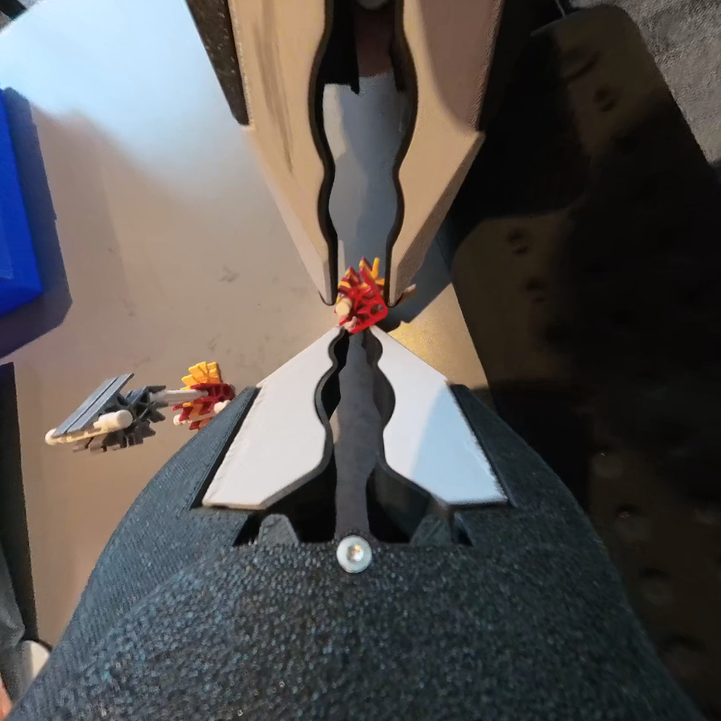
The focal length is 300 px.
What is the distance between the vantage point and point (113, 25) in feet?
0.703

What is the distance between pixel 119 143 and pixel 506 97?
9.52 inches

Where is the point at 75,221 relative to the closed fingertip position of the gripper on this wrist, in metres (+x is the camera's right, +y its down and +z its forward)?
(-0.199, -0.082, 0.060)

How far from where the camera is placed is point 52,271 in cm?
21.4

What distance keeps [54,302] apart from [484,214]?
28.0 centimetres

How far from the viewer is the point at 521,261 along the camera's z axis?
12.3cm

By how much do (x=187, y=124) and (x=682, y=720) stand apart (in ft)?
0.960

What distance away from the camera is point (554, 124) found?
0.405ft

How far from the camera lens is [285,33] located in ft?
0.257

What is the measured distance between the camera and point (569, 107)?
12.3cm

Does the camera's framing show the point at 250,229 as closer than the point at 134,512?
No

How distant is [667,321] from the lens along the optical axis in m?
0.109

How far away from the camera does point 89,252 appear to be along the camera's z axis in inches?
8.12

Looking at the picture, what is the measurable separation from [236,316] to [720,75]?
126.9 centimetres

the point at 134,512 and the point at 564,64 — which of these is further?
the point at 564,64

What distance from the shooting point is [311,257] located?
4.52 inches

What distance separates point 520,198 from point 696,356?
86mm

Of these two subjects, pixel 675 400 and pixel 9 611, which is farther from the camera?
pixel 9 611

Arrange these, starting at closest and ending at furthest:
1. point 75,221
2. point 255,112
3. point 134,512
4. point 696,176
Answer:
point 134,512
point 255,112
point 696,176
point 75,221

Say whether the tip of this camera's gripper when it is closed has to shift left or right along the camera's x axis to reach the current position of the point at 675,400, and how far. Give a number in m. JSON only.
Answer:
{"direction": "right", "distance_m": 0.111}

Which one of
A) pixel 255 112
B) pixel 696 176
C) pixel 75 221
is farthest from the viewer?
pixel 75 221

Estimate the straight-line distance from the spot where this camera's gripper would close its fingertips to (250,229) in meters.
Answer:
0.093

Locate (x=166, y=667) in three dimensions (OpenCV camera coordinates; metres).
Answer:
(-0.026, 0.040, 0.040)

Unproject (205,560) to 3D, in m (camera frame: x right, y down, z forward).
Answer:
(-0.028, 0.035, 0.054)

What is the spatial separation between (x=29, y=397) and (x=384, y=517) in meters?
0.256

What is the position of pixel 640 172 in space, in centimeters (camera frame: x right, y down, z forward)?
(10.7, -7.2, 11.5)

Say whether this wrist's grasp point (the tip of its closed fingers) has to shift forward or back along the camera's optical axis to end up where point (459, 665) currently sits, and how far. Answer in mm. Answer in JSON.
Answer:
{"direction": "back", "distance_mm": 112}
